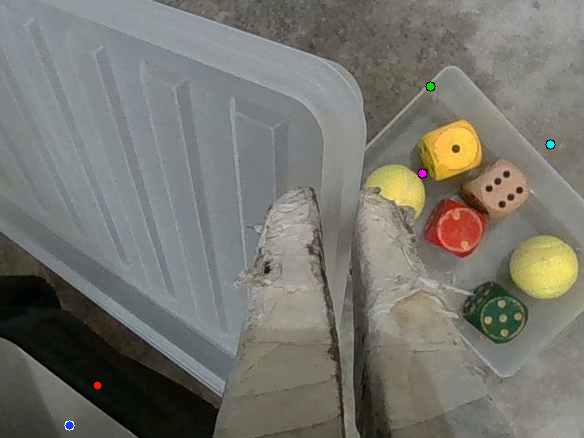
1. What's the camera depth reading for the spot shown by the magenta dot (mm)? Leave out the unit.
552
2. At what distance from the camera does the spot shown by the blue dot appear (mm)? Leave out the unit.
350
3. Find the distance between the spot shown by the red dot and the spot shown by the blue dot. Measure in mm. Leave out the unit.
32
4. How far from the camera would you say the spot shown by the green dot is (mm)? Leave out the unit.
502
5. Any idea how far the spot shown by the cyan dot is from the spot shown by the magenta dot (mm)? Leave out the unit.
150
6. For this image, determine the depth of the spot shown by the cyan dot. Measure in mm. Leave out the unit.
564
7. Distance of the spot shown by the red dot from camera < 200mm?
No
